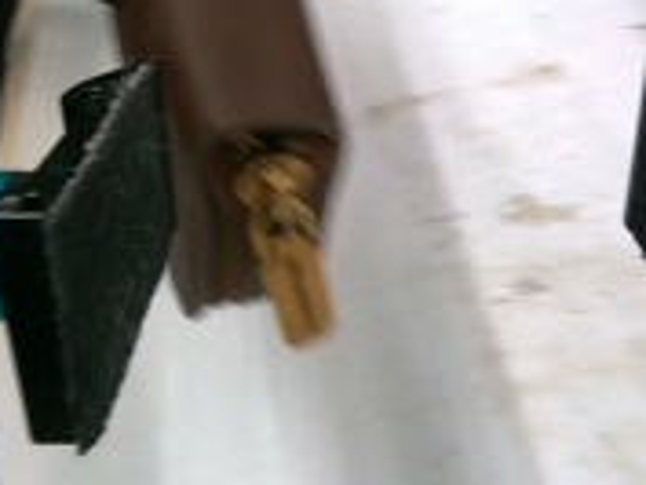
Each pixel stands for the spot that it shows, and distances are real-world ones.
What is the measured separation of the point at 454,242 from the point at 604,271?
45 mm

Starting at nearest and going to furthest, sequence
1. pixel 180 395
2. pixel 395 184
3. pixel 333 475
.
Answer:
pixel 333 475 < pixel 180 395 < pixel 395 184

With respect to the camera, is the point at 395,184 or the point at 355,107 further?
the point at 355,107

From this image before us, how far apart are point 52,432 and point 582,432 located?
152 mm

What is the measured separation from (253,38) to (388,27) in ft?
0.762

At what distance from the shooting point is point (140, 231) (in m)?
0.098

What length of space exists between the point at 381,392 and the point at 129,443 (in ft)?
0.223

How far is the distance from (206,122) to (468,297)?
14.8cm

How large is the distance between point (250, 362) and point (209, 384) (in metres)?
0.012

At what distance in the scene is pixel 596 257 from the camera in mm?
236

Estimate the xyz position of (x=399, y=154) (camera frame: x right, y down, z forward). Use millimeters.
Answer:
(27, -31, 278)

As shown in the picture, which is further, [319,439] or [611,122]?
[611,122]

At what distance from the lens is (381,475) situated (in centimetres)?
20.0

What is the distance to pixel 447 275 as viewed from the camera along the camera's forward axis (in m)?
0.240

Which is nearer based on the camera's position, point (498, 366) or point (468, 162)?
point (498, 366)

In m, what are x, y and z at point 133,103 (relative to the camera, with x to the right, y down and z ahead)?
(-0.023, -0.017, 0.094)

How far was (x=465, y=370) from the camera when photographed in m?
0.217

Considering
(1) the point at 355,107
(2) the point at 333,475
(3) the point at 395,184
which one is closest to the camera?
(2) the point at 333,475

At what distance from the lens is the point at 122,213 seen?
0.091 m

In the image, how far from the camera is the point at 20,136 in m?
0.318

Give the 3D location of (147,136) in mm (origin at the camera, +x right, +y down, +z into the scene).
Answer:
(-22, -13, 100)

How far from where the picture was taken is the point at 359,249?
0.251 meters

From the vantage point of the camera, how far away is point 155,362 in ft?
0.765
